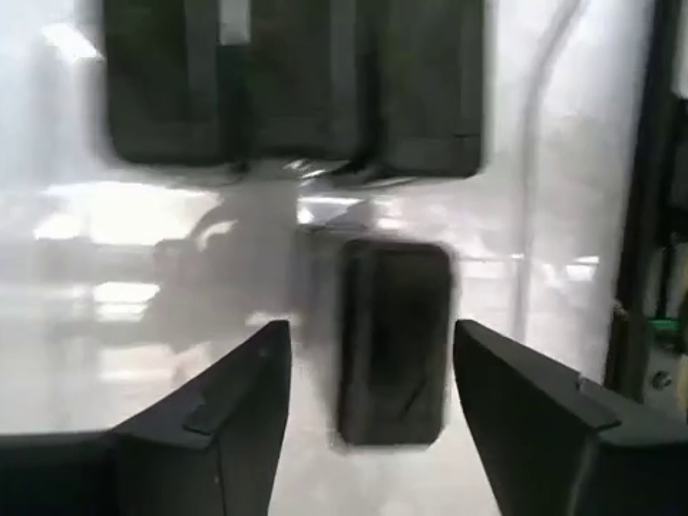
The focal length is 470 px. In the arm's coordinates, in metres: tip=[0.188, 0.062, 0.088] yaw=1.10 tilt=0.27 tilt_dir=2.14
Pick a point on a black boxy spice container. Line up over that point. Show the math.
Black boxy spice container: pixel (394, 337)
Going straight down, the gripper lands at: (370, 332)
Error right in the picture ~ 0.006 m
Error up in the picture ~ -0.001 m
Picture right, in the arm's axes = (cos(yaw), sin(yaw)) = (cos(1.10), sin(1.10)) = (0.454, 0.891)
Picture up, in the arm's axes = (-sin(yaw), cos(yaw)) = (-0.891, 0.454)
Move = error right * picture right + error up * picture up = 0.006 * (0.454, 0.891) + (-0.001) * (-0.891, 0.454) = (0.004, 0.005) m
Goal = tip + move = (0.188, 0.062) + (0.004, 0.005) = (0.192, 0.067) m
Length of the move = sqrt(0.004**2 + 0.005**2) = 0.006 m
Already lined up (within 0.02 m)? 0.006 < 0.02, so yes
